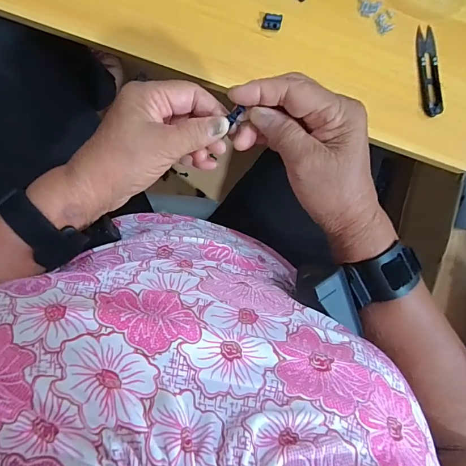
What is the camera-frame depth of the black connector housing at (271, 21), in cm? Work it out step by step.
Edges: (261, 20), (281, 23)
True size parallel to the image plane: about 2.2 cm
Size in the image = sqrt((281 - 261)^2 + (23 - 20)^2) = 20 px
Focal length: about 360 px
Depth = focal length * true size / size in the image = 360 * 2.2 / 20 = 39.6 cm
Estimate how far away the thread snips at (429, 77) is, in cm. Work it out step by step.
Edges: (419, 26), (429, 117)
True size parallel to the image plane: about 10.3 cm
Size in the image = sqrt((429 - 419)^2 + (117 - 26)^2) = 92 px
Depth = focal length * true size / size in the image = 360 * 10.3 / 92 = 40.3 cm
